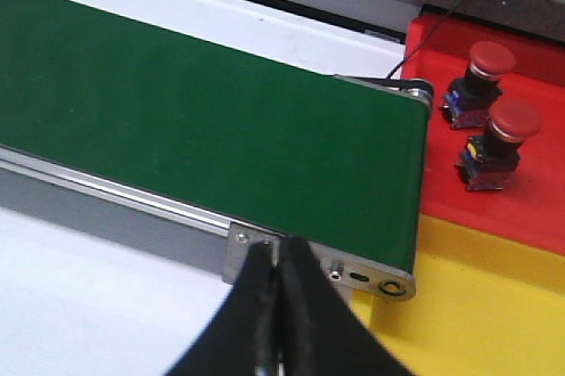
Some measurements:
1. What's the sideways correction so the jaws line up with the red button at (513, 116)?
0.172 m right
2. In a straight line, how far is the green conveyor belt at (280, 147) from the fingertips?
Around 0.258 m
3. If we only count the gripper's forward direction, how far is the red button at (513, 116) from the fingertips?
Around 0.297 m
